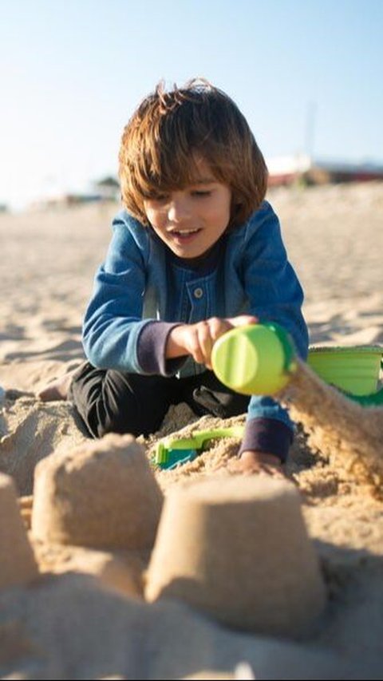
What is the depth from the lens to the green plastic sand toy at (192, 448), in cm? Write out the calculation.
Edges: (153, 462), (241, 426)
Physical size parallel to the image plane: about 24.1 cm
Apparent size = sqrt((241 - 153)^2 + (462 - 426)^2) = 95 px
Focal length: about 940 px
Distance = focal length * physical size / apparent size = 940 * 24.1 / 95 = 238.5 cm
